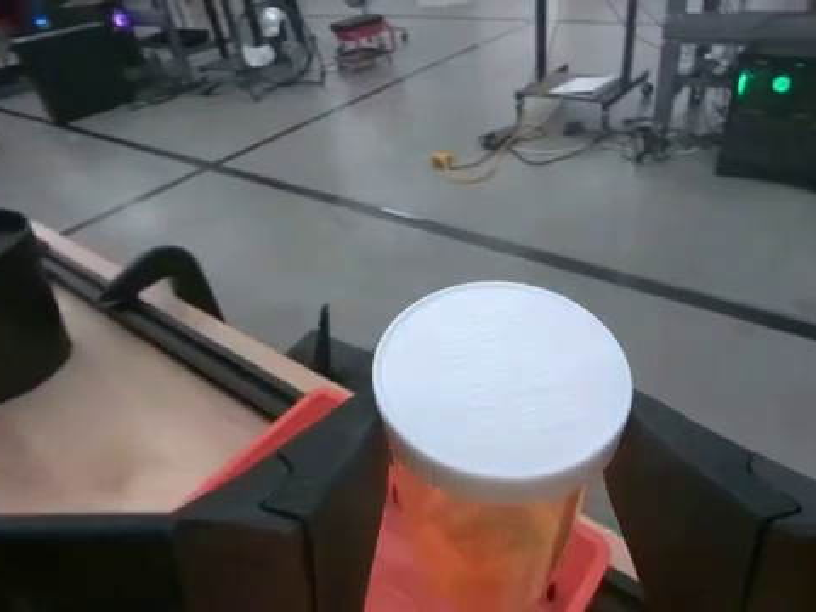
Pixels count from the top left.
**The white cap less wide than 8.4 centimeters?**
Yep

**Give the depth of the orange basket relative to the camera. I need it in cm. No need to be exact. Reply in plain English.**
Along the camera's viewing axis, the orange basket is 24 centimeters out.

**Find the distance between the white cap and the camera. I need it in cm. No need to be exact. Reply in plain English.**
From where the picture was taken, the white cap is about 9 centimeters away.

